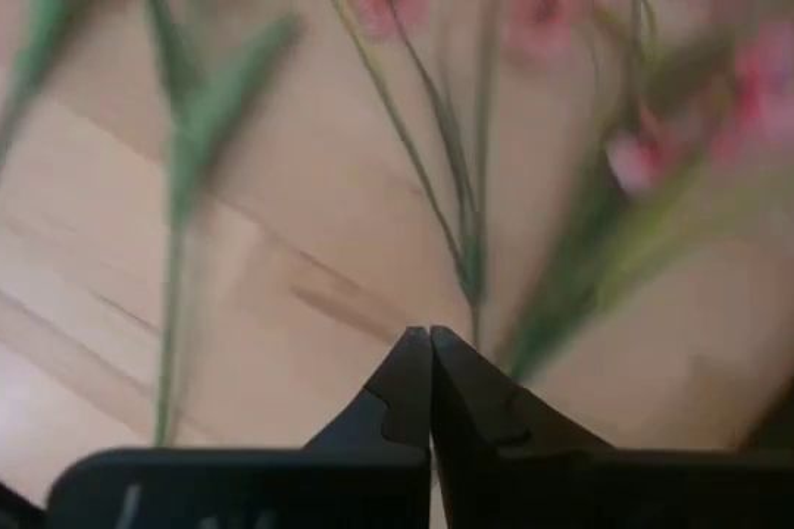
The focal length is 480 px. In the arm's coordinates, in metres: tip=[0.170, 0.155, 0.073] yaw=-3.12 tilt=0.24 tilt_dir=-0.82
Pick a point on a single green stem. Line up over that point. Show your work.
Single green stem: at (463, 221)
Where the gripper would land: (441, 268)
Offset right in the image ~ 0.008 m
Offset up in the image ~ 0.019 m
Image right, in the arm's axes = (cos(yaw), sin(yaw)) = (cos(-3.12), sin(-3.12)) = (-1.000, -0.022)
Image up, in the arm's axes = (-sin(yaw), cos(yaw)) = (0.022, -1.000)
Move = offset right * image right + offset up * image up = 0.008 * (-1.000, -0.022) + 0.019 * (0.022, -1.000) = (-0.008, -0.019) m
New position = tip + move = (0.170, 0.155) + (-0.008, -0.019) = (0.162, 0.136) m
Length of the move = sqrt((-0.008)**2 + (-0.019)**2) = 0.021 m
Lined up before the move (within 0.02 m)? 0.021 >= 0.02, so no
